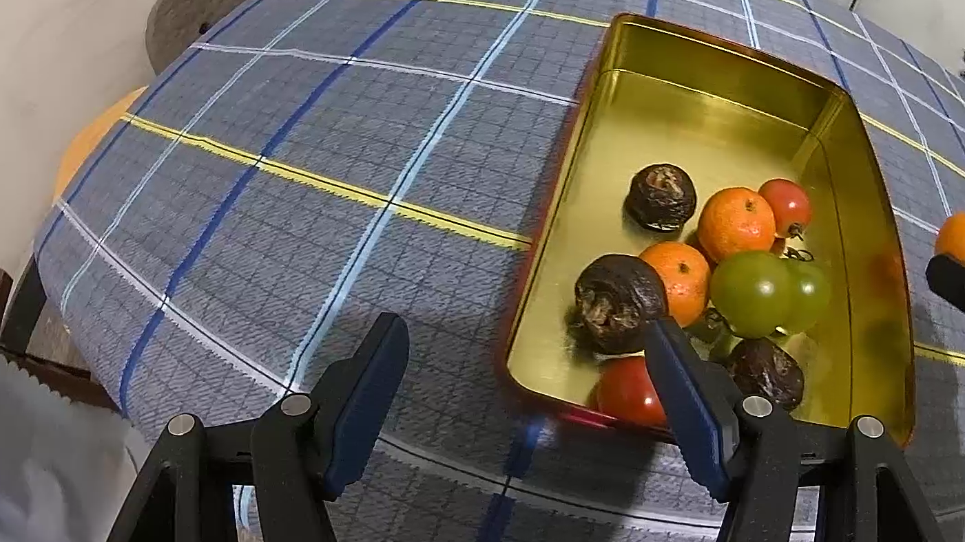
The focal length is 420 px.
Determine whether the glossy red tomato at (792,210) or the green fruit at (750,285) is closer to the camera. The green fruit.
What would you say the width of the dark brown wrinkled fruit at (620,294) is? (in cm) Roughly 3.3 cm.
distance camera the dark brown wrinkled fruit at (620,294)
(in cm) Roughly 14.8 cm.
